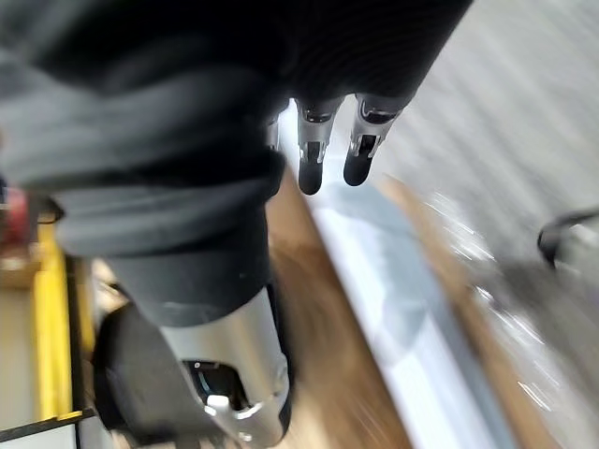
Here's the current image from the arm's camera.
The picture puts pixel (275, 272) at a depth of eighteen centimetres.
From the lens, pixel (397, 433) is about fifteen centimetres away.
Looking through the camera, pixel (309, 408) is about sixteen centimetres away.
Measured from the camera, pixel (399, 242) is eighteen centimetres away.
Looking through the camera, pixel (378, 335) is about fifteen centimetres away.
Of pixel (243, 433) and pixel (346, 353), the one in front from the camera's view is pixel (243, 433).
